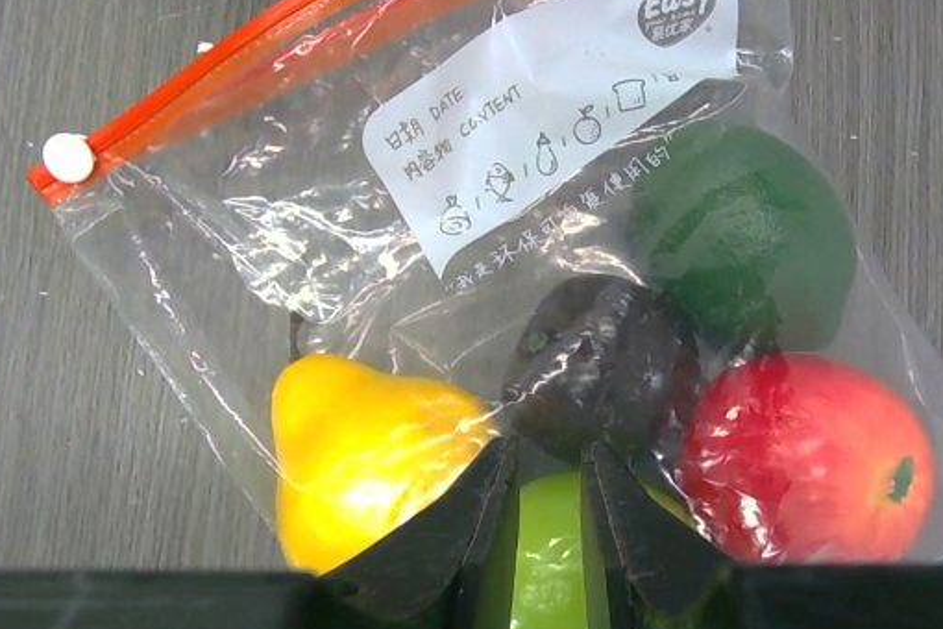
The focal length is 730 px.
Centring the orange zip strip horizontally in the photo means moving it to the right.
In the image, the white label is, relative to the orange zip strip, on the right.
